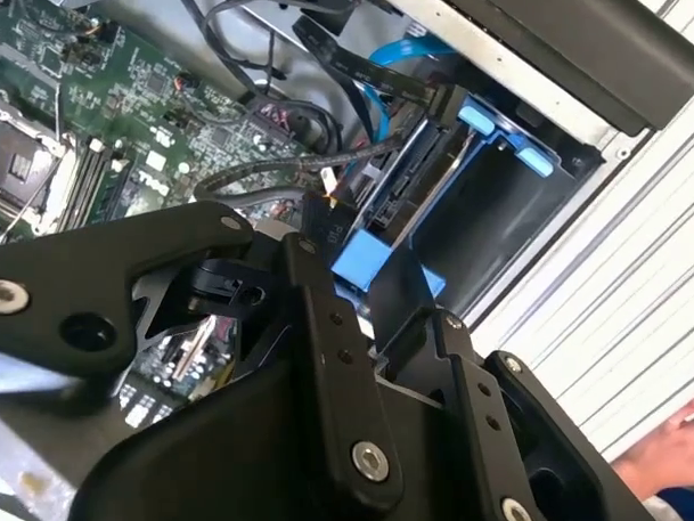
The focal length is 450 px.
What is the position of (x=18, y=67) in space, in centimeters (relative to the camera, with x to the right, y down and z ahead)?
(-24.9, -14.6, 33.5)

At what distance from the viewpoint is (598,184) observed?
7.19 inches

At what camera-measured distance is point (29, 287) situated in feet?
0.217

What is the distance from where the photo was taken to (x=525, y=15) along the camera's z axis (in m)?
0.160

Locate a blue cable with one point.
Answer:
(400, 50)

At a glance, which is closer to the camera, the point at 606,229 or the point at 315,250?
the point at 315,250

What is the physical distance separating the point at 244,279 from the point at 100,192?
0.292 meters

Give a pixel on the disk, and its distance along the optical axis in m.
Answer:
(422, 176), 0.207 m

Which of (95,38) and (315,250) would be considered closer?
(315,250)

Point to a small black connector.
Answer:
(325,216)

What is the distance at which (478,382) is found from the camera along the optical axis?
0.319 feet

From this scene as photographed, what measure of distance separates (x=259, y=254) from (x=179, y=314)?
0.96 inches

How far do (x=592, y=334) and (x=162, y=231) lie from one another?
0.402 meters

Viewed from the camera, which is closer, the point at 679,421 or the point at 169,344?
the point at 169,344

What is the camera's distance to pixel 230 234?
0.105m

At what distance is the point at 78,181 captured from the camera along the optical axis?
35.6cm

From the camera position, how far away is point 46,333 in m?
0.062

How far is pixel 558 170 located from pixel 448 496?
165 millimetres

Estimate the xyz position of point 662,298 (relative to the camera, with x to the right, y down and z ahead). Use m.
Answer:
(0.262, 0.031, 0.375)

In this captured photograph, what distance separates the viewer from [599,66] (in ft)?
0.539
